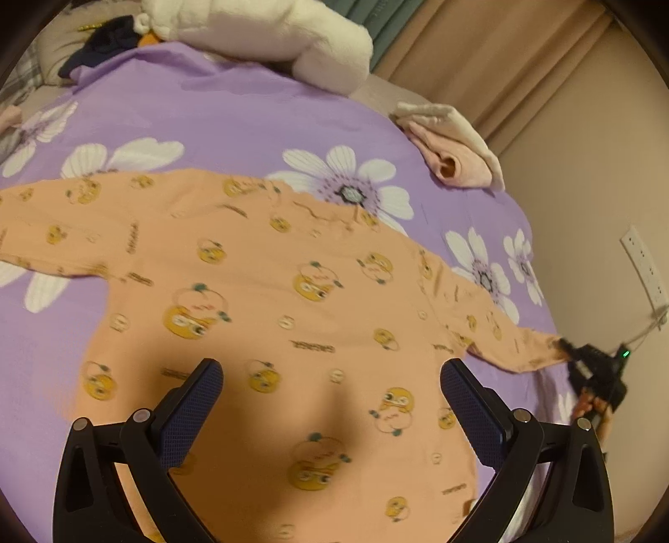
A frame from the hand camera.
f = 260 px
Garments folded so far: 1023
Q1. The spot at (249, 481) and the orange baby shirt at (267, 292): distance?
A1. 15 centimeters

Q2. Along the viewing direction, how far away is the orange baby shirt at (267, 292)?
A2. 21 centimeters

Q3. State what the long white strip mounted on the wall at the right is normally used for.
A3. It is normally used for plugging electrical devices into power.

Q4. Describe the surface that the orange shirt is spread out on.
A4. It is spread out on a bed with a purple cover printed with large white flowers.

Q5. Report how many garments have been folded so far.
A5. So far, 1023 garments have been folded.

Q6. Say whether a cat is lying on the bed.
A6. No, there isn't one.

